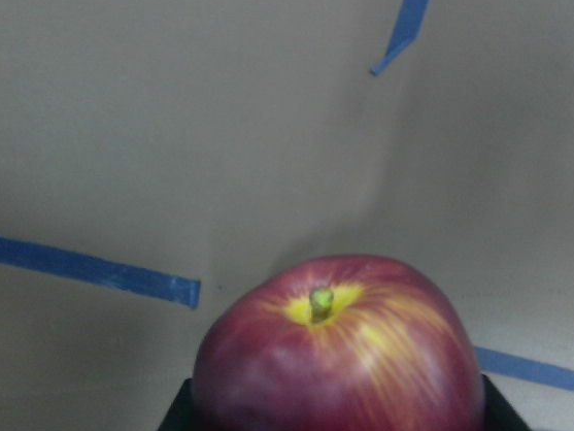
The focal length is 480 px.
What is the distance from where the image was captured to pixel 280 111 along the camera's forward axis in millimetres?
177

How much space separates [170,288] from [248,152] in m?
0.058

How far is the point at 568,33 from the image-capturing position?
19.1cm

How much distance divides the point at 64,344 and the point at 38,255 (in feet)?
0.113

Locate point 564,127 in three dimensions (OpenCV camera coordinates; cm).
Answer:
(11.5, -3.6, 19.6)

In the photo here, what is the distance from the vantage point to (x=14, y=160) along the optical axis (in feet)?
0.540

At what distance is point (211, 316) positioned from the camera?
0.600 feet

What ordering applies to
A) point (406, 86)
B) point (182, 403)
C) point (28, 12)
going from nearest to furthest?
point (182, 403), point (28, 12), point (406, 86)

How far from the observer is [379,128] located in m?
0.183

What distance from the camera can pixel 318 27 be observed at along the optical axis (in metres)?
0.175

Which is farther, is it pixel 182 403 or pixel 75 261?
pixel 75 261

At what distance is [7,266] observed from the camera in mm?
169

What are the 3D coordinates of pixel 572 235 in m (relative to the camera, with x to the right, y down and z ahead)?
(0.123, 0.009, 0.204)

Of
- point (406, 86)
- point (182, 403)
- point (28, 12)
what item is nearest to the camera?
point (182, 403)

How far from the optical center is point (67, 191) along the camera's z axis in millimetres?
169

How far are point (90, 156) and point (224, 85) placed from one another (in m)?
0.053

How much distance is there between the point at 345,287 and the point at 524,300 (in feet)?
0.304

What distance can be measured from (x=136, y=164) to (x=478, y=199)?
0.134m

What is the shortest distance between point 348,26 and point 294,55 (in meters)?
0.023

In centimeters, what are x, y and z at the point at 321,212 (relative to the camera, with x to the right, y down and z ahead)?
(1.3, -0.1, 18.4)

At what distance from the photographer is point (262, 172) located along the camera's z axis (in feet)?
0.586

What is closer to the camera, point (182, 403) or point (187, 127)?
point (182, 403)

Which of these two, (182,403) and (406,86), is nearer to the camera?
(182,403)
